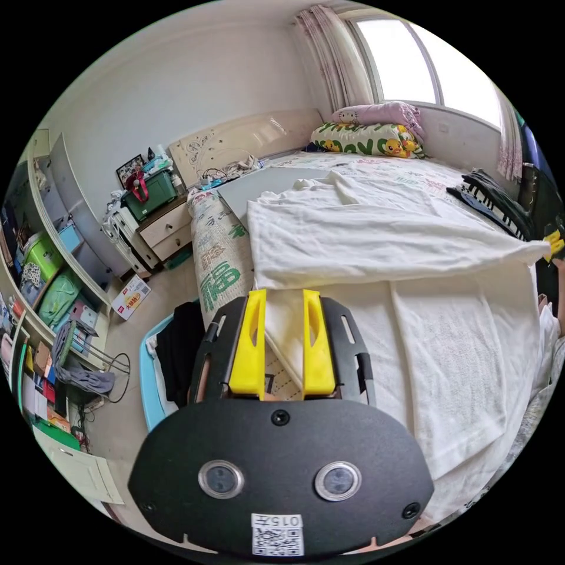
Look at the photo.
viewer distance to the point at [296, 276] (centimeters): 31.4
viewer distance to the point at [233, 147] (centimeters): 184.4
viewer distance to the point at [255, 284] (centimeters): 33.1
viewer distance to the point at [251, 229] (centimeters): 48.5
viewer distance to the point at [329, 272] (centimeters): 30.1
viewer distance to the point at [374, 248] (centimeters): 31.4
